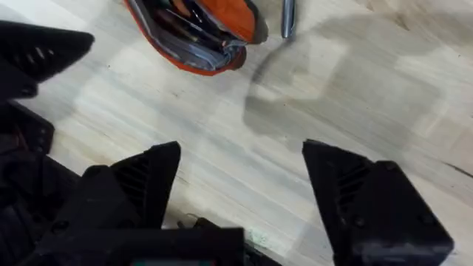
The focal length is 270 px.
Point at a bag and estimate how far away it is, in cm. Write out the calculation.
Location: (199, 32)
Edge pixels: (146, 38), (266, 38)
Size in the image = 266 - 146 = 120 px
Physical size ≈ 14.3 cm
Distance = focal length · physical size / size in the image = 270 · 14.3 / 120 = 32.2 cm
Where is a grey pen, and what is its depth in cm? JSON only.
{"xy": [288, 19], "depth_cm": 31.3}
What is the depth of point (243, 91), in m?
0.366
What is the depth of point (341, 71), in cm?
32.6
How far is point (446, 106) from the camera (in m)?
0.311
